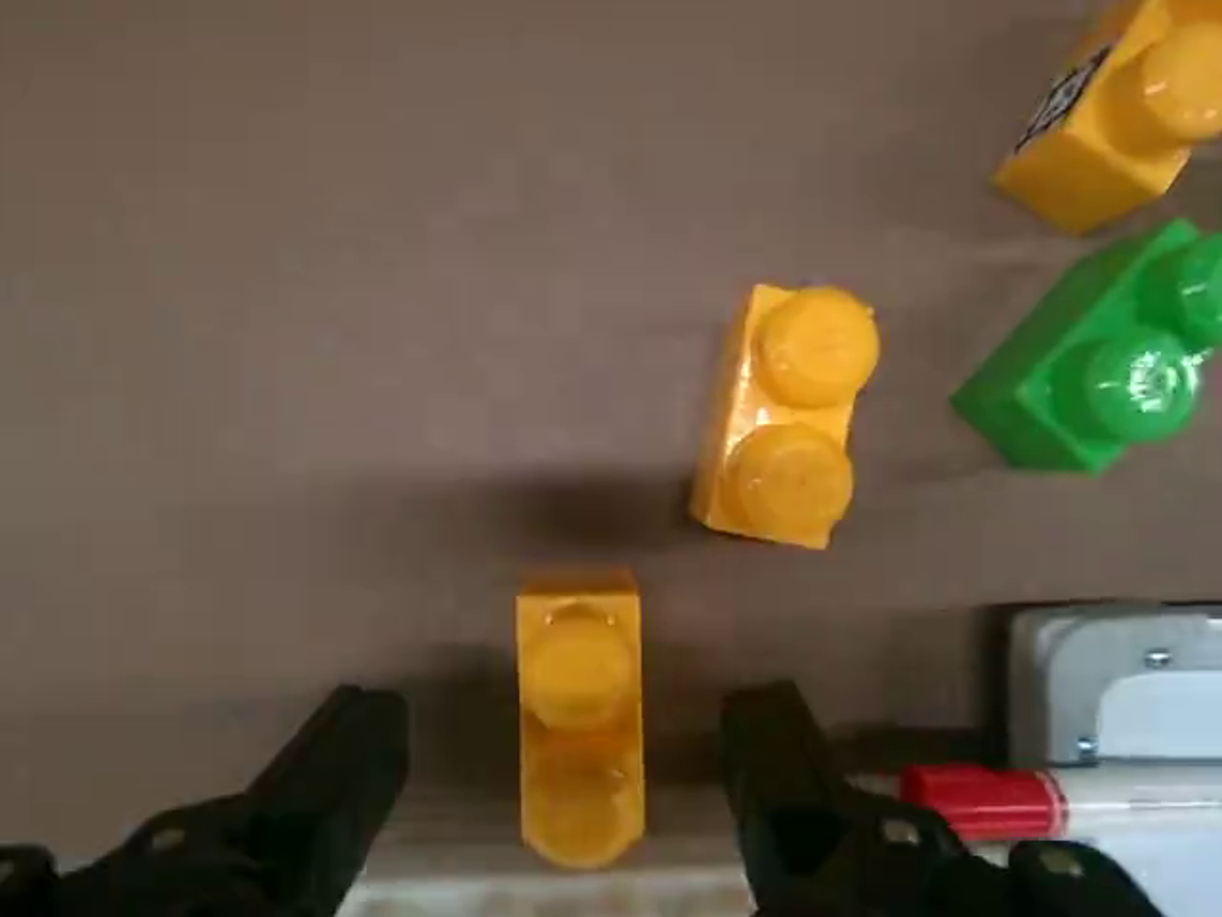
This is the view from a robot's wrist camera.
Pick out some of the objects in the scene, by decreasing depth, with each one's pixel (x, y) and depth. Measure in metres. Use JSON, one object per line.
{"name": "yellow toy brick", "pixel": [1135, 98], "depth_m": 0.175}
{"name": "green toy brick", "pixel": [1110, 360], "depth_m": 0.170}
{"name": "yellow toy brick", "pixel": [579, 640], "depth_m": 0.166}
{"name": "yellow toy brick", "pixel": [776, 467], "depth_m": 0.165}

